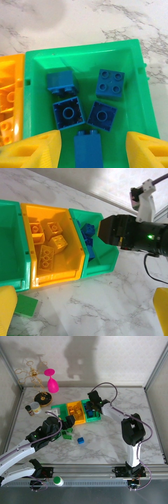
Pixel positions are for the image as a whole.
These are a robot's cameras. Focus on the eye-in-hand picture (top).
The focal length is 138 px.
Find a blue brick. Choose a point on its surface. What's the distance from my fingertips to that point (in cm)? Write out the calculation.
Where the fingertips would meet: pixel (93, 138), depth ≈ 9.3 cm
Blue brick: pixel (88, 150), depth ≈ 15.7 cm
Ahead = object depth − fingertip depth = 15.7 − 9.3 = 6.4 cm
Right of the fingertips ≈ -0.6 cm
Down from the fingertips ≈ 3.9 cm
Straight-line distance = √(ahead² + right² + down²) = √(6.4² + (-0.6)² + 3.9²) = 7.5 cm
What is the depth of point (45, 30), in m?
0.246
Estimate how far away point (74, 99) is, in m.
0.166
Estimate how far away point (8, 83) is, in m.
0.183
